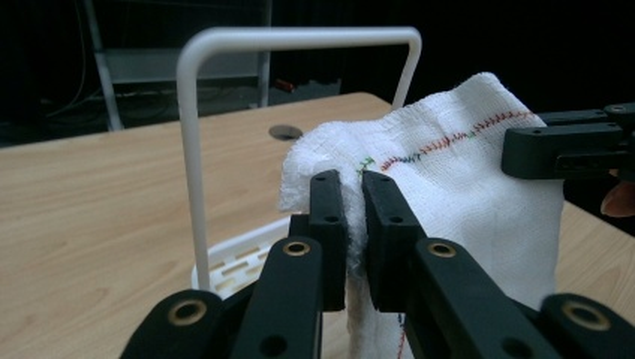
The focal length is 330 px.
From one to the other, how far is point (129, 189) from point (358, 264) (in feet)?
1.036

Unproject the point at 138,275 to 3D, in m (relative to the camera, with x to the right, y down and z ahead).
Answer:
(-0.141, 0.075, 0.253)

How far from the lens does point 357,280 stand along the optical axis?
0.287 ft

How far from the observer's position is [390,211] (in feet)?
0.265

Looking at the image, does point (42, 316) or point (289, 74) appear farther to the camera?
point (289, 74)

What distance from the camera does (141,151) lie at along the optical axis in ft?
1.256

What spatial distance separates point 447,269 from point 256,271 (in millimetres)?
219

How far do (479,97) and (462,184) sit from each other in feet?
0.137

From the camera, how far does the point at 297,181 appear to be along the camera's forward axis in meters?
0.100

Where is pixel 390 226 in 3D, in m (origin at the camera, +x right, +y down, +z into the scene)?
(0.017, 0.011, 0.075)

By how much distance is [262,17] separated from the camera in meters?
1.639

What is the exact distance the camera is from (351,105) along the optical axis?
59.4 cm

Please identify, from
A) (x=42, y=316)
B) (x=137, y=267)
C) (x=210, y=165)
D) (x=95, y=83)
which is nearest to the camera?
(x=42, y=316)

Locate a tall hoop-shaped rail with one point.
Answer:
[225,45]

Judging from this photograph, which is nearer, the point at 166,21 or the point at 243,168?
the point at 243,168

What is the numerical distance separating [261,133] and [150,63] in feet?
4.287

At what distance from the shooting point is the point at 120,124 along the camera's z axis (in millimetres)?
1497

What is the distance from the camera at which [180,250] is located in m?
0.278
